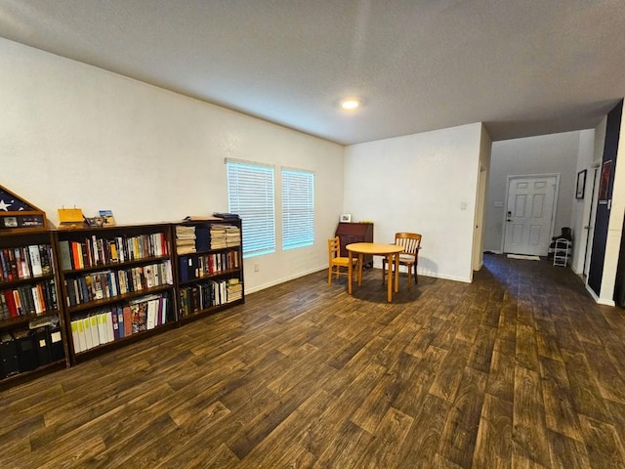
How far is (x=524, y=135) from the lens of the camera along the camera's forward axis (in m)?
4.75

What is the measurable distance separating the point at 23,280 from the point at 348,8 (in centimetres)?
297

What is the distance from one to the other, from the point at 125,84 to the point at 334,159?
3.52m

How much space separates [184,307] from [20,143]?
1.93m

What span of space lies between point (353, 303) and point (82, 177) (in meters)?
3.16

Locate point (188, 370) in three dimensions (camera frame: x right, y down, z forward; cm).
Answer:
(-99, 109, 209)

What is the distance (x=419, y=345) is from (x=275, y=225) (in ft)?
8.59

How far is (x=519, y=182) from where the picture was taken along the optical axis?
6.54m

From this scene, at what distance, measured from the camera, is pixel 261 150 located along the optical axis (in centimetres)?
380

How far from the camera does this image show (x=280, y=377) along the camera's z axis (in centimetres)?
200

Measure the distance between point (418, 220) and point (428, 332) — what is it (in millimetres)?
2509

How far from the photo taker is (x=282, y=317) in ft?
9.96

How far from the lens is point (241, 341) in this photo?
2.51 meters

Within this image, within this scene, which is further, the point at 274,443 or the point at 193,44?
the point at 193,44

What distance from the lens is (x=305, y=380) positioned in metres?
1.97

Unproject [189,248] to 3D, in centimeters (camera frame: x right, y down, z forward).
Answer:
(-135, 16, 287)

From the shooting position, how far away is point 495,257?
6.28 metres

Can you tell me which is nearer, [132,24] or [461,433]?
[461,433]

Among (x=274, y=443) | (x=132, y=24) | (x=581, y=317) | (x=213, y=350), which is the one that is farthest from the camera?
(x=581, y=317)

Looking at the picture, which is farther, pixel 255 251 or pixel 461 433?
pixel 255 251

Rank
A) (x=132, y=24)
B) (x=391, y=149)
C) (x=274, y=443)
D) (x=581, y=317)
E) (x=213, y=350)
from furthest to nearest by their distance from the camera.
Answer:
(x=391, y=149) → (x=581, y=317) → (x=213, y=350) → (x=132, y=24) → (x=274, y=443)

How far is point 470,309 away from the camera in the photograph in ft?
10.6

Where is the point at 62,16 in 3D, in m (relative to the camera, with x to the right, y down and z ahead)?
(-1.64, -1.43, 1.71)
